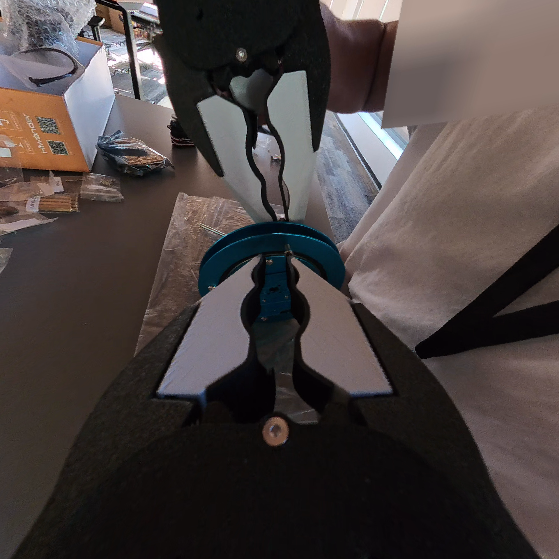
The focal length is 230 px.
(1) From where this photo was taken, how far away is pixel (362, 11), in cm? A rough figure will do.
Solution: approx. 350 cm
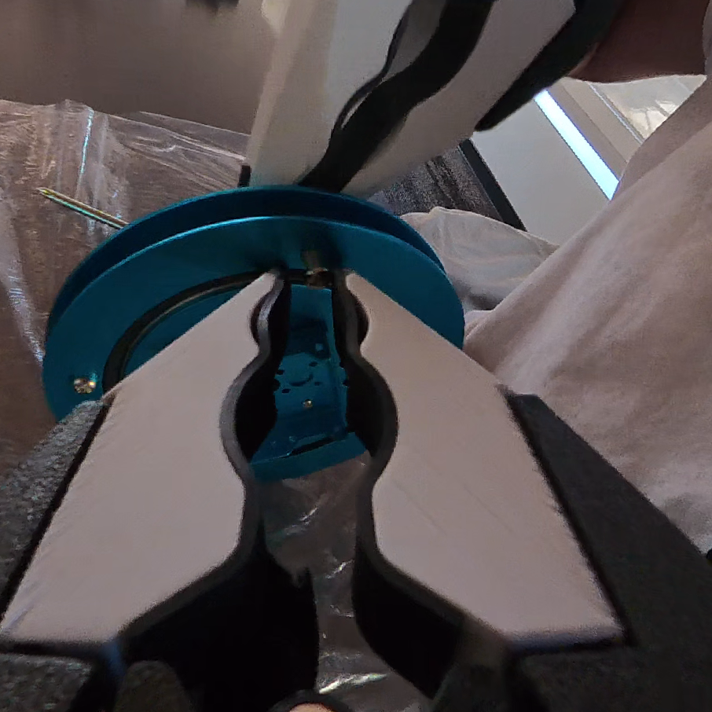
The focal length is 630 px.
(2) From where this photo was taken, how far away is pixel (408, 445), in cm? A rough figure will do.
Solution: approx. 9 cm
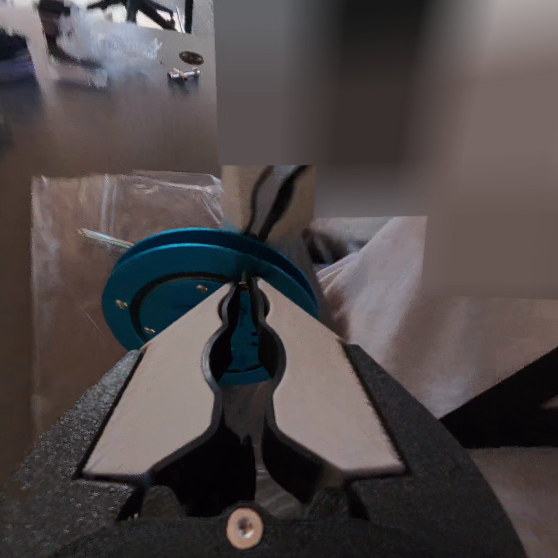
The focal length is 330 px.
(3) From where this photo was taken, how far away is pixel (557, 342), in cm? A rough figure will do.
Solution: approx. 17 cm
